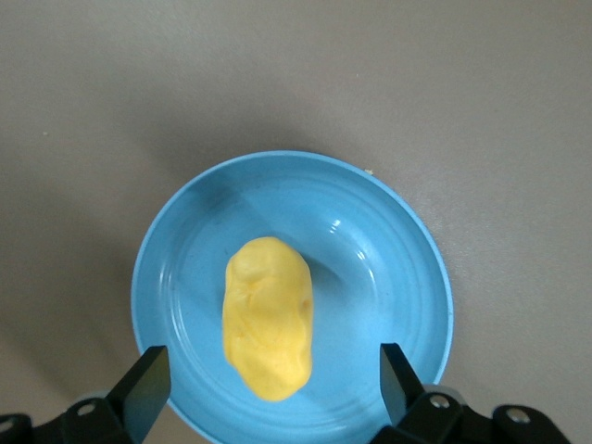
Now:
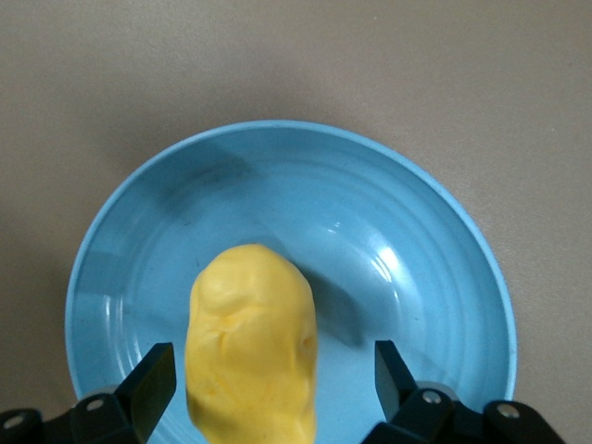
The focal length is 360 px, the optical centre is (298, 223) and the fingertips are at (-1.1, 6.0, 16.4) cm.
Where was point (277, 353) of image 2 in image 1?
[284, 309]
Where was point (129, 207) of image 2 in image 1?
[178, 211]
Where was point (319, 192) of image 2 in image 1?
[316, 200]
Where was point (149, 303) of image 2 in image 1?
[189, 281]
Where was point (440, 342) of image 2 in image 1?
[404, 310]
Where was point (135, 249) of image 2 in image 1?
[181, 242]
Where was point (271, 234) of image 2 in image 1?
[281, 230]
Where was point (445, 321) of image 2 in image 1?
[407, 294]
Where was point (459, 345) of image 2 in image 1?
[417, 311]
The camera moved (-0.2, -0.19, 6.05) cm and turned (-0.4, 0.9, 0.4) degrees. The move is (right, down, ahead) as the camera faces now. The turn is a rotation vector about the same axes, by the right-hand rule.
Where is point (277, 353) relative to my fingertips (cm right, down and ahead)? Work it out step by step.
In image 1: (284, 309)
Lens distortion: small
With the camera's turn undone = (284, 309) rotated by (0.4, -0.9, -0.4) degrees = (279, 307)
Disparity in y = 307 - 353 = -46 px
Pixels from centre = 307 - 223 = 84 px
Depth = (focal length × move down - pixels from centre × move ahead) / disparity = (360 × (-0.19) - 84 × 6.05) / (-46) = (-68.4 - 508.2) / (-46) = -576.6 / (-46) = 12.5 cm
Right of the camera = (x - centre x) × depth / focal length = (277 - 298) × 12.5 / 360 = -0.7 cm
Down from the camera = (y - centre y) × depth / focal length = (353 - 223) × 12.5 / 360 = 4.5 cm
From the fingertips = (right, down, depth) - fingertips = (-0.7, 4.5, 12.5) - (-1.1, 6.0, 16.4) = (0.4, -1.5, -3.9) cm
Would the fingertips close on that exact spot? no
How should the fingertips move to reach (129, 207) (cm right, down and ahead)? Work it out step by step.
In image 1: (178, 211)
Lens distortion: small
With the camera's turn undone = (178, 211) rotated by (0.4, -0.9, -0.4) degrees = (172, 209)
Disparity in x = 172 - 129 = 43 px
Pixels from centre = 172 - 298 = -126 px
Depth = (focal length × move right - pixels from centre × move ahead) / disparity = (360 × (-0.2) - (-126) × 6.05) / 43 = (-72 - (-762.3)) / 43 = 690.3 / 43 = 16.1 cm
Right of the camera = (x - centre x) × depth / focal length = (129 - 298) × 16.1 / 360 = -7.6 cm
Down from the camera = (y - centre y) × depth / focal length = (207 - 223) × 16.1 / 360 = -0.7 cm
From the fingertips = (right, down, depth) - fingertips = (-7.6, -0.7, 16.1) - (-1.1, 6.0, 16.4) = (-6.5, -6.7, -0.3) cm
Would the fingertips close on that exact spot? no
